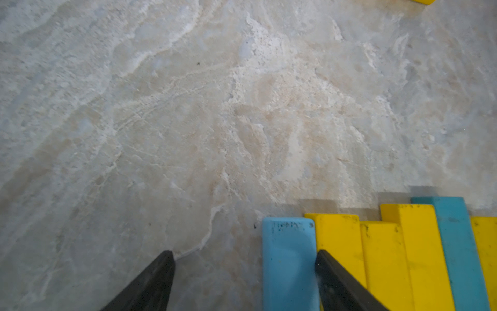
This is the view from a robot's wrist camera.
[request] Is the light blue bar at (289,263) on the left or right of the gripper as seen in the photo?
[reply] right
